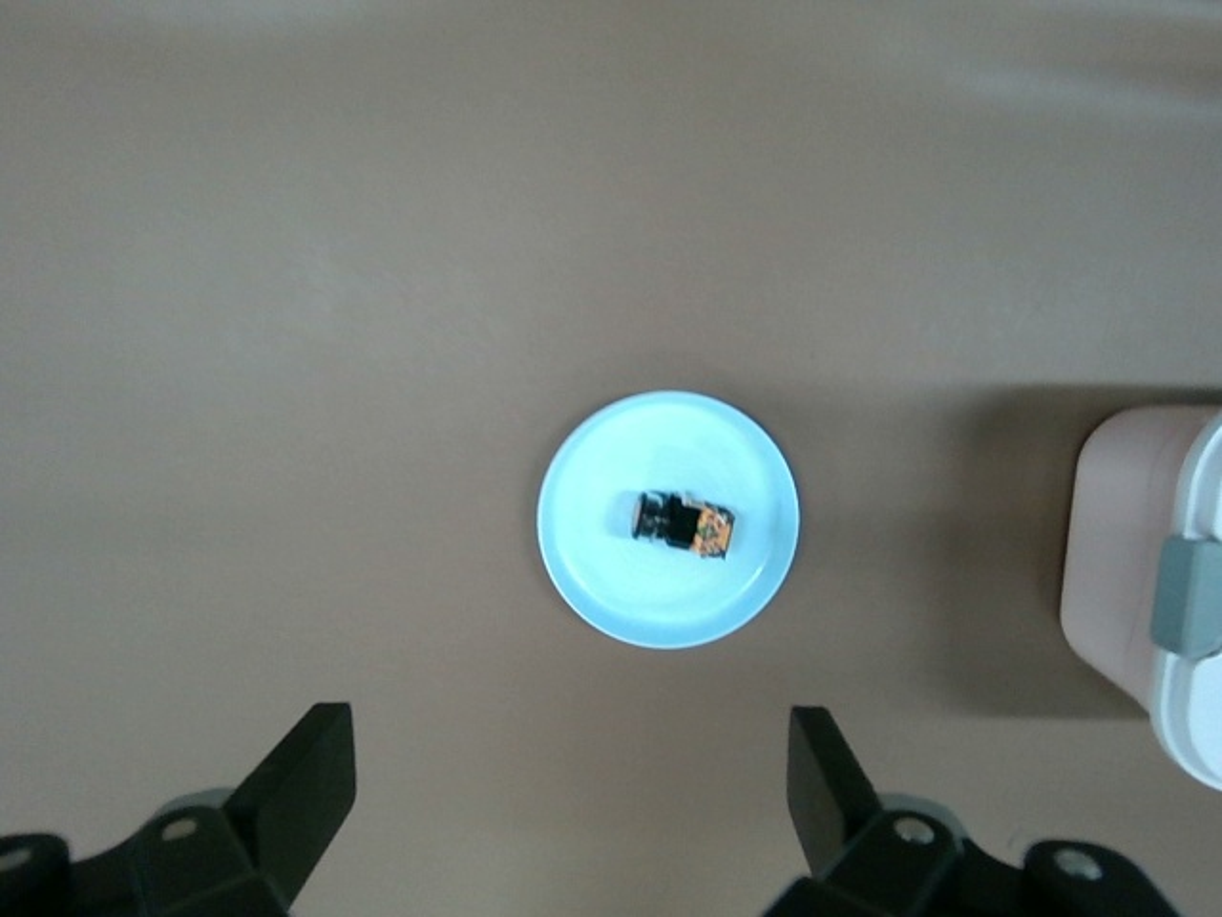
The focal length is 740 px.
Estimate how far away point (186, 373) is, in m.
0.524
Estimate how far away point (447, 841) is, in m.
0.578
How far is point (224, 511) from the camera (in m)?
0.538
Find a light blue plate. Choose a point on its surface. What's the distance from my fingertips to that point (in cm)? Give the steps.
Where the fingertips would meet: at (570, 746), depth ≈ 16.4 cm
Light blue plate: at (646, 593), depth ≈ 54.9 cm
Ahead = object depth − fingertip depth = 54.9 − 16.4 = 38.5 cm
Right of the fingertips ≈ 3.2 cm
Down from the fingertips ≈ 3.1 cm
Straight-line distance = √(ahead² + right² + down²) = √(38.5² + 3.2² + 3.1²) = 38.8 cm
